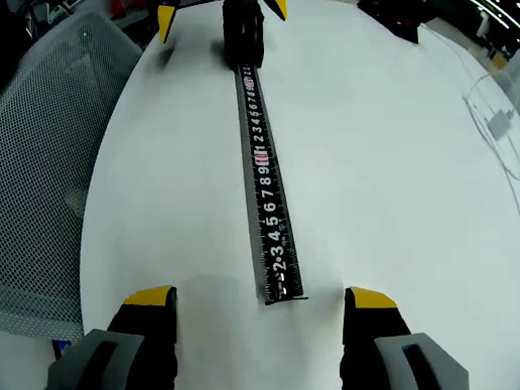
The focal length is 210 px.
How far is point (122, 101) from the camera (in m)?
0.221
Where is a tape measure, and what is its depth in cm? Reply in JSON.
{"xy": [279, 275], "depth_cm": 12.3}
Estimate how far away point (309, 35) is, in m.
0.268
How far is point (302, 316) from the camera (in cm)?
12.0
